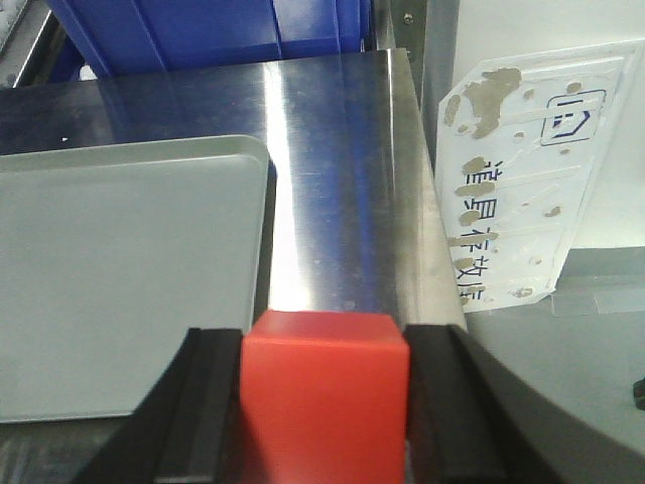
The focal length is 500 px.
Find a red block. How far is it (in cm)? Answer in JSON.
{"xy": [325, 404], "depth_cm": 9.6}
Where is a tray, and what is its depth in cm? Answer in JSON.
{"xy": [122, 273], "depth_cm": 36.4}
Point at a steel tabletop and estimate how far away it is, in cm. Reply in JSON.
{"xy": [333, 182], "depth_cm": 41.2}
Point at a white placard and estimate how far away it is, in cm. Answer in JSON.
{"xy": [524, 171], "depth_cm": 91.1}
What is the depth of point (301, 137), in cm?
45.7
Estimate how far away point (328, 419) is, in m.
0.096
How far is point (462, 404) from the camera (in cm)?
8.9
